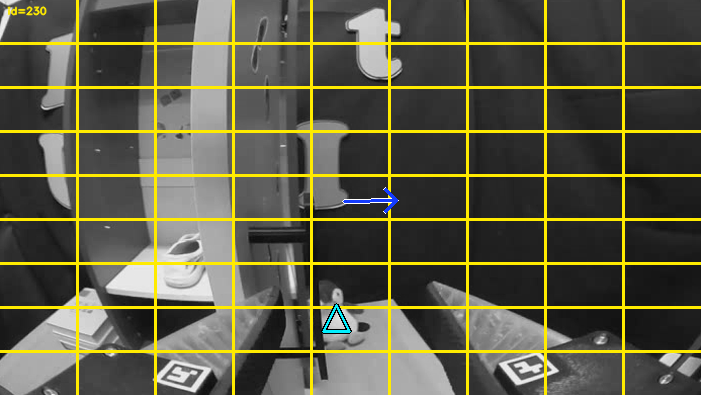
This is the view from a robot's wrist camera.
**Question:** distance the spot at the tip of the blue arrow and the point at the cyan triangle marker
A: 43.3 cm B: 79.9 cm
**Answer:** A

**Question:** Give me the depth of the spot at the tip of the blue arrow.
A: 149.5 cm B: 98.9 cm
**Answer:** B

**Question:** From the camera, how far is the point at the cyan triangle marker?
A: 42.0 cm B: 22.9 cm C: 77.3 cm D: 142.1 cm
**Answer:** C

